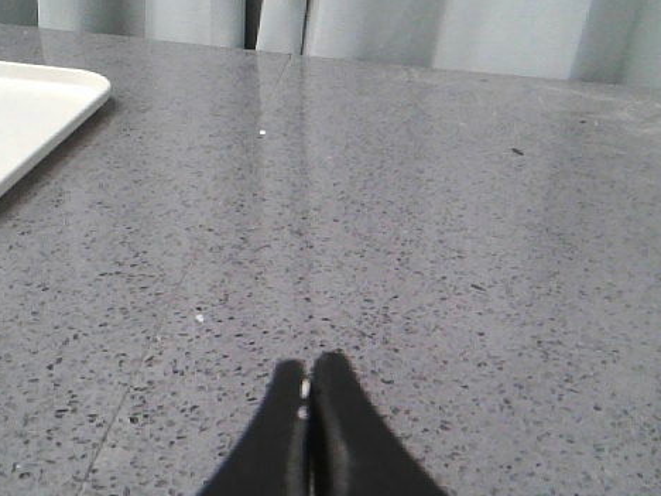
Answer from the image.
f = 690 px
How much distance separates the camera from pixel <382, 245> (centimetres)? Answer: I'd estimate 31.8 centimetres.
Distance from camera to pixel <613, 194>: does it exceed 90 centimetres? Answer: no
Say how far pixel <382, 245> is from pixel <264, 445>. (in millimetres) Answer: Somewhere around 236 millimetres.
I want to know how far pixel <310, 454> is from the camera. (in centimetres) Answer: About 8.9 centimetres from the camera.
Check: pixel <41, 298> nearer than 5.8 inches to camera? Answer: no
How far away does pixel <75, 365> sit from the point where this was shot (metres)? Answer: Close to 0.229 metres.
